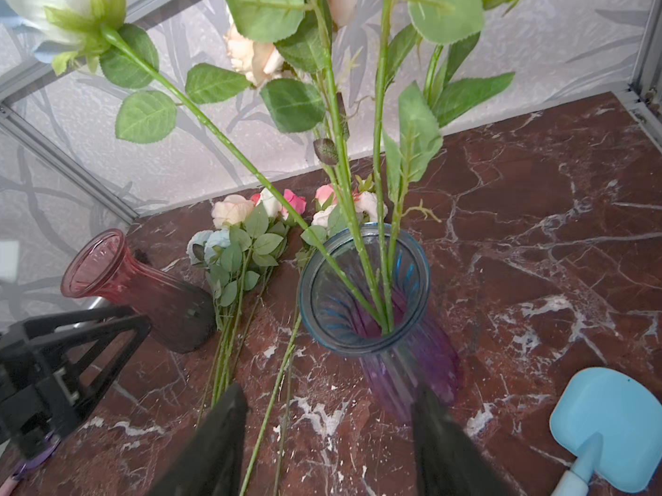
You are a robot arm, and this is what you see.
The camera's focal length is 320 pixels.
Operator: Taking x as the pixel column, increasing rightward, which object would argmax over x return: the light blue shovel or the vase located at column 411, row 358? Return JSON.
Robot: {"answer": "the light blue shovel"}
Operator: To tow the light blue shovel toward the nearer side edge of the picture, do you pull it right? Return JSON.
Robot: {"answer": "yes"}
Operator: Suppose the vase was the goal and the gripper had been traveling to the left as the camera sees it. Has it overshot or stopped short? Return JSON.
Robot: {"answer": "overshot"}
